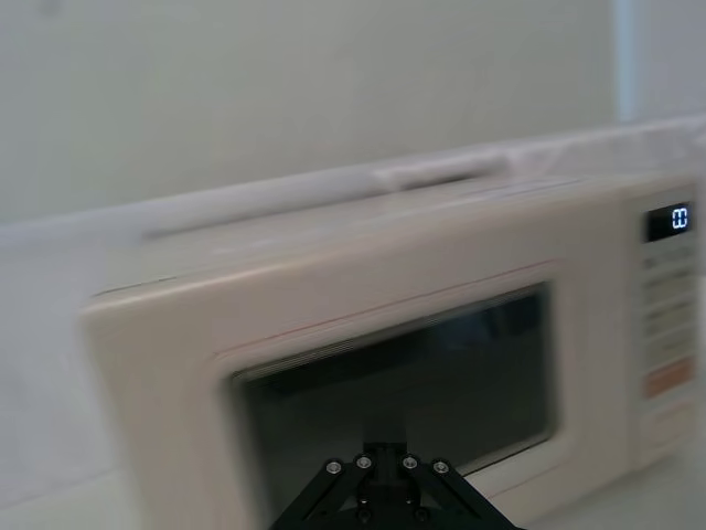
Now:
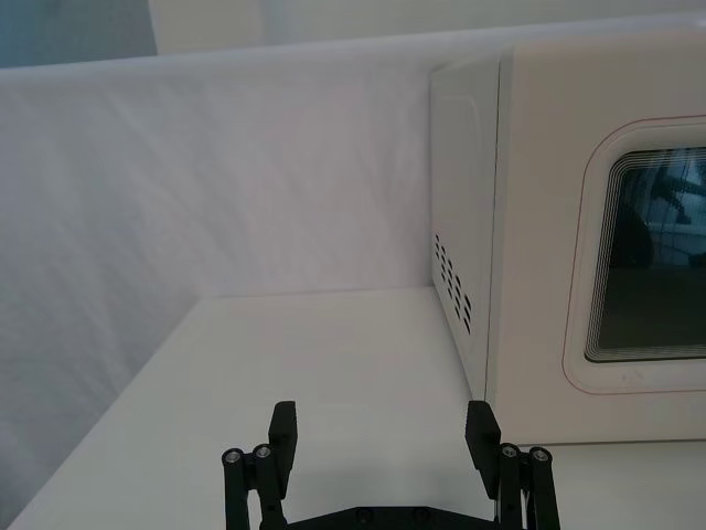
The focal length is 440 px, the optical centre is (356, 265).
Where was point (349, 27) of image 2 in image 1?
[63, 190]
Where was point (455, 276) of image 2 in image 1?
hidden
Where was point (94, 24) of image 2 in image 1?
out of view
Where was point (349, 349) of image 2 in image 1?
out of view
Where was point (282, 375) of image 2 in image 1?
out of view
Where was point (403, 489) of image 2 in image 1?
out of view
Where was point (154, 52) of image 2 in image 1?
out of view
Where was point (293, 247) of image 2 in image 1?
[16, 445]
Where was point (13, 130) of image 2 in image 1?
out of view
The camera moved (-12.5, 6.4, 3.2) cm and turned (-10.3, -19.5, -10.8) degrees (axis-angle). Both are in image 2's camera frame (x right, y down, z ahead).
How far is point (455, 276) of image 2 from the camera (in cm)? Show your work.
Match in image 1: hidden, so can't triangulate
Depth by eye ≈ 38.1 cm
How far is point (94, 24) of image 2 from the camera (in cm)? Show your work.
Match in image 1: out of view, so can't triangulate
Depth by eye ≈ 60.0 cm
